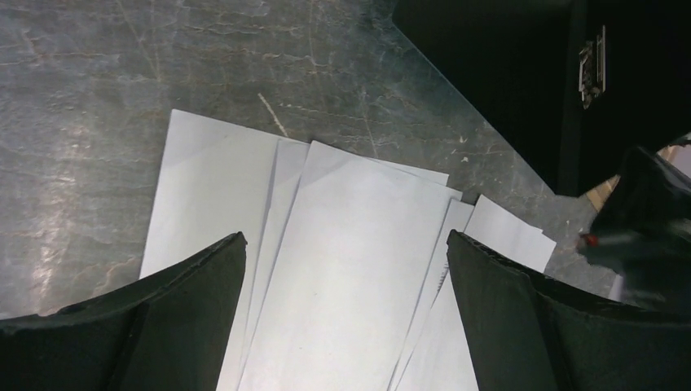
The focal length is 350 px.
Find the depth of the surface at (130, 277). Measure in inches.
approx. 10.9 inches
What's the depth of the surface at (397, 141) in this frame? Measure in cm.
approx. 37.4 centimetres
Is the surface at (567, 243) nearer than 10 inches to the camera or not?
no
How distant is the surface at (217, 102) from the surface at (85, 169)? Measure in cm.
approx. 10.5 centimetres
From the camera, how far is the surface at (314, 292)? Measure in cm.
approx. 35.9 centimetres
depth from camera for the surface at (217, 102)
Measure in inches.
approx. 11.1 inches
